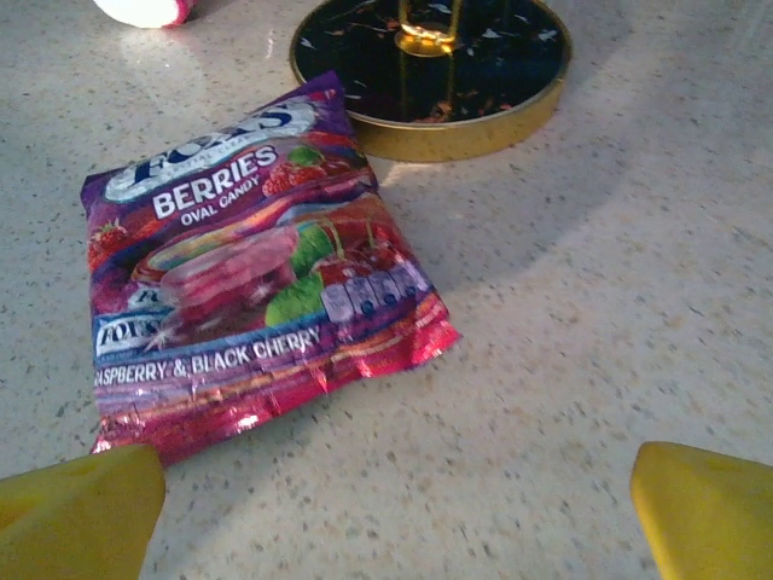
Tell me if the purple candy packet would slide into a 5.3 cm opening without touching the sides. Answer: No
